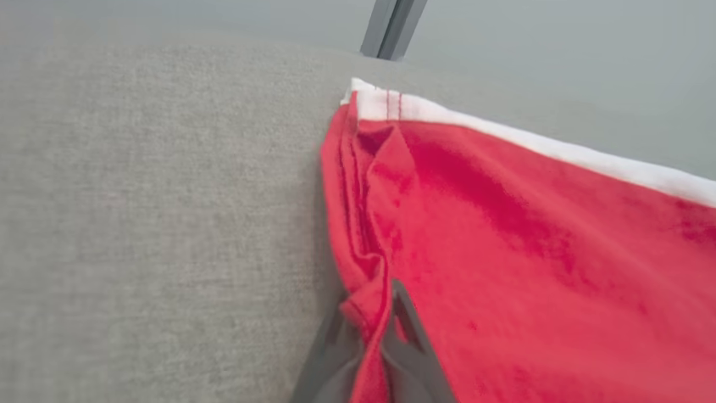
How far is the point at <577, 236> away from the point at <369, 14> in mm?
about 467 mm
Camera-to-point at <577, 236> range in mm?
about 156 mm
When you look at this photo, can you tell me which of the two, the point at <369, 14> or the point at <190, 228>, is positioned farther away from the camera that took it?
the point at <369, 14>
